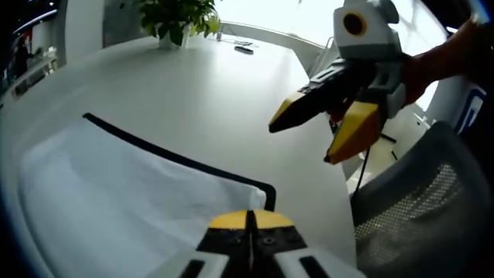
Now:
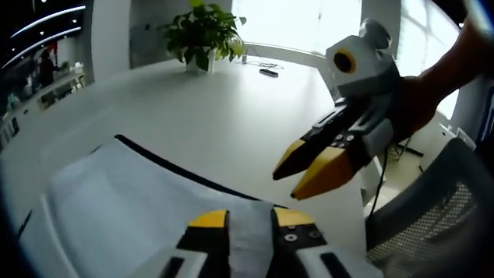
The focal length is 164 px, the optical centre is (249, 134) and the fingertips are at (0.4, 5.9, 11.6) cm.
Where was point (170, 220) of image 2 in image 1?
[142, 206]
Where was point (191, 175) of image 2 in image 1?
[164, 152]
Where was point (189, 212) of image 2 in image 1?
[163, 194]
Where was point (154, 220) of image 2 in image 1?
[126, 206]
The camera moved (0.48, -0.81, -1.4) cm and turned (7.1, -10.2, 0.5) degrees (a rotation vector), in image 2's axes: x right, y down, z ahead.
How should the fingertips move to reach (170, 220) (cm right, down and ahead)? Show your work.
In image 1: (142, 206)
Lens distortion: too large to triangulate
Depth: about 12.7 cm
Right of the camera: about -7.6 cm
Down from the camera: about 8.2 cm
Offset = (right, down, depth) - fingertips = (-7.6, 8.2, 12.7) - (0.4, 5.9, 11.6) = (-8.0, 2.3, 1.1) cm
Is that point where the fingertips would close? no
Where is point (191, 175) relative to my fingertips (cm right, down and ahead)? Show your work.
In image 1: (164, 152)
Lens distortion: small
Without the rotation = (164, 152) rotated by (-7.1, 10.2, -0.5) degrees = (197, 172)
Parallax in x = 197 - 191 = 6 px, too small to triangulate
Depth: about 19.0 cm
Right of the camera: about -7.2 cm
Down from the camera: about 5.1 cm
Offset = (right, down, depth) - fingertips = (-7.2, 5.1, 19.0) - (0.4, 5.9, 11.6) = (-7.6, -0.8, 7.4) cm
Is that point where the fingertips would close? no
